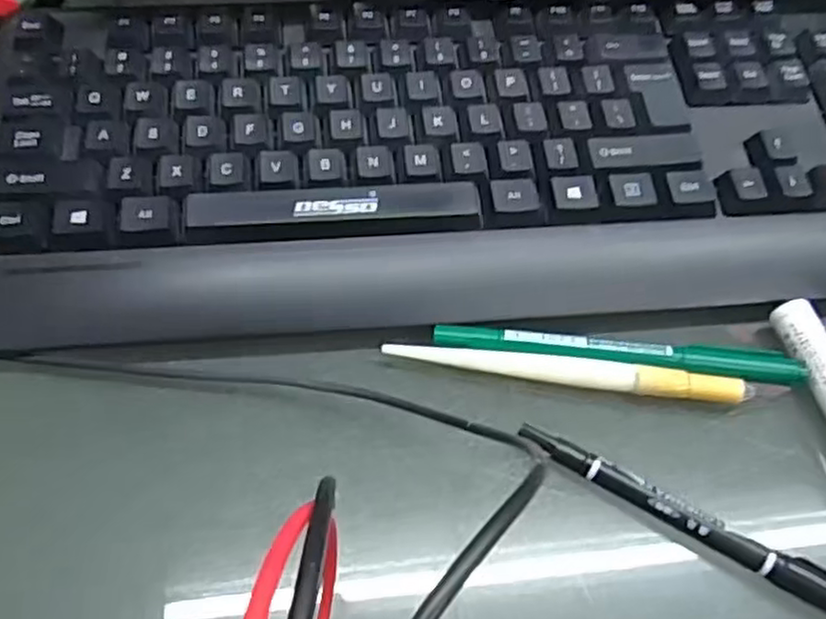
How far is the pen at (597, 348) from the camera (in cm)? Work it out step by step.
Edge pixels: (433, 330), (805, 372)
Actual size across the line of sight: about 14.4 cm
Size in the image = sqrt((805 - 433)^2 + (372 - 330)^2) = 374 px
Focal length: about 700 px
Distance = focal length * actual size / size in the image = 700 * 14.4 / 374 = 27.0 cm
